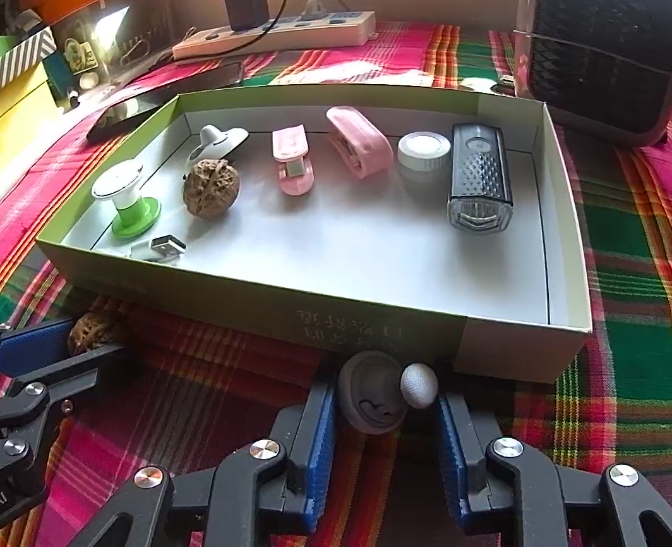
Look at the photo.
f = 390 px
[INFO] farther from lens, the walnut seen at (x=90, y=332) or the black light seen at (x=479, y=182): black light
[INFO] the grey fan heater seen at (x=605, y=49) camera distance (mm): 164
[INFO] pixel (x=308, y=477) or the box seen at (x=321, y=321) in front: pixel (x=308, y=477)
